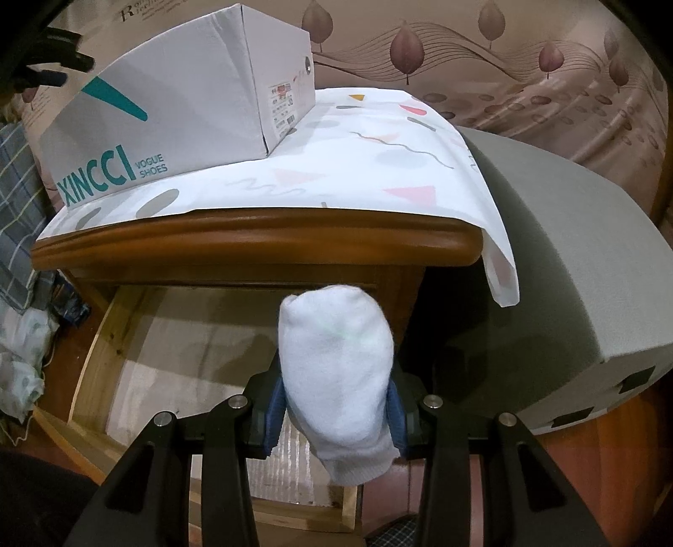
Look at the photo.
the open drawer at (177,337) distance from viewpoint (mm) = 317
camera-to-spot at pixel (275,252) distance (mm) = 119
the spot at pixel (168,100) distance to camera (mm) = 110
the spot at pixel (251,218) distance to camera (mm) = 112
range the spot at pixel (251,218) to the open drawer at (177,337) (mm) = 298
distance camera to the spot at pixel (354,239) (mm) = 113
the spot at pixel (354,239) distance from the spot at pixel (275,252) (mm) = 37
